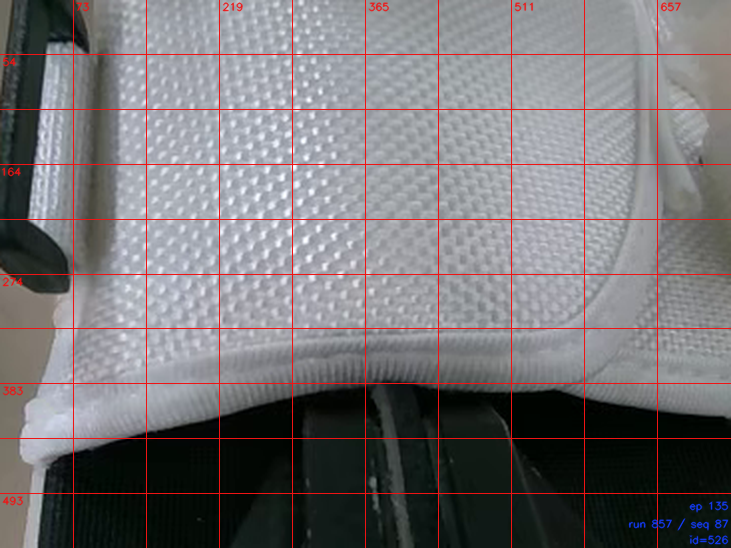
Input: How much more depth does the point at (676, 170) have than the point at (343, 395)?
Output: ~3.7 cm
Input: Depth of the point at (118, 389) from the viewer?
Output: ~7.8 cm
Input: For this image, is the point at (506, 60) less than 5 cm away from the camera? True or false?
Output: false
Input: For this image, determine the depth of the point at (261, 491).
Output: ~8.0 cm
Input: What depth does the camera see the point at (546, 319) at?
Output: ~8.6 cm
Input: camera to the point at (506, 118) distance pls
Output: ~10.0 cm
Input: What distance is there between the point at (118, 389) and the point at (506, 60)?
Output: ~6.6 cm
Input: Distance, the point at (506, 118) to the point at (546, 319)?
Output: ~2.8 cm
